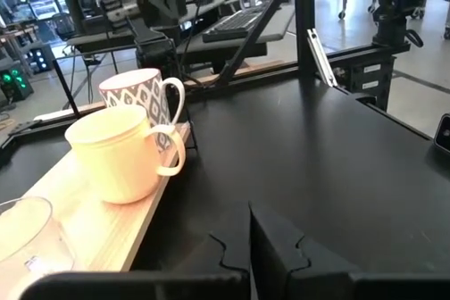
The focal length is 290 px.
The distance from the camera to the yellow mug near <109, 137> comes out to 11 inches.
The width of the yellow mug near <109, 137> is 4 inches.
